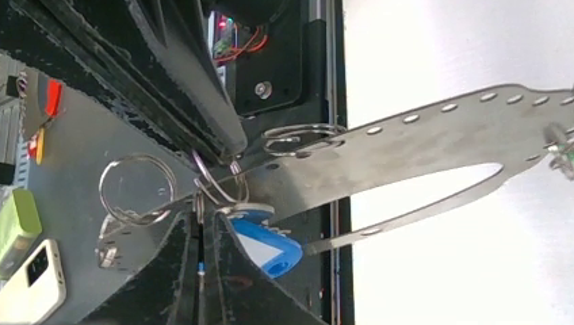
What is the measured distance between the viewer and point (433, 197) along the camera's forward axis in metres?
0.365

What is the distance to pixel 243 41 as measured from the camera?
485mm

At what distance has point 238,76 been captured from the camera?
0.484 m

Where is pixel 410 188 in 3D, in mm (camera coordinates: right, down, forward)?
(75, 16, 376)

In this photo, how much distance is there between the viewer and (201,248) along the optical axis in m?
0.117

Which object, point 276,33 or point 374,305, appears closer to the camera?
point 374,305

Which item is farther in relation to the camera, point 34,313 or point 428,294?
point 34,313

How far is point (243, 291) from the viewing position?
9.1cm

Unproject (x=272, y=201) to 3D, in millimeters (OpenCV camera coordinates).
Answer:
(-5, 11, 170)

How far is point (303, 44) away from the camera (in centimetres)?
45.2

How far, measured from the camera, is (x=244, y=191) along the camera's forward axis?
16.5 centimetres

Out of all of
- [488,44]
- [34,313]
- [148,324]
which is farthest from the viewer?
[34,313]

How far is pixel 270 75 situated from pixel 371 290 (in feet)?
0.602

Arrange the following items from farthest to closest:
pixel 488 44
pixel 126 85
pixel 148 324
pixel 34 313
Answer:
pixel 34 313 → pixel 488 44 → pixel 126 85 → pixel 148 324

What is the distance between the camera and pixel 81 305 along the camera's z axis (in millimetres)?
587

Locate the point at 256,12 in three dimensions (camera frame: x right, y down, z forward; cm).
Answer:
(-2.5, -11.9, 46.5)

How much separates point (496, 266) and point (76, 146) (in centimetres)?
48.0

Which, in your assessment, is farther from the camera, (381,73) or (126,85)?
(381,73)

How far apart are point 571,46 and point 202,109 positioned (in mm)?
260

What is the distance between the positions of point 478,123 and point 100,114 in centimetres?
52.6

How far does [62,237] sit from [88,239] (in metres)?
0.057

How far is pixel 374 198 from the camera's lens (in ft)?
1.284

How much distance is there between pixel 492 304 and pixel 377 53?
6.97 inches
